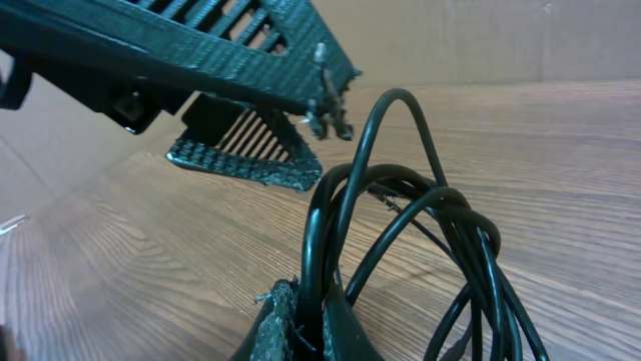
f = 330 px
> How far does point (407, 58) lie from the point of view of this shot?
64.5 centimetres
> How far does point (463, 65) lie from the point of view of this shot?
58.4 centimetres
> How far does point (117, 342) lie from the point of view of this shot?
35.6 centimetres
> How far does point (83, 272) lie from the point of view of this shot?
49.0 centimetres
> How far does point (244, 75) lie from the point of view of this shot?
7.5 centimetres
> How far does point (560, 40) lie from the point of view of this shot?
47.4 centimetres
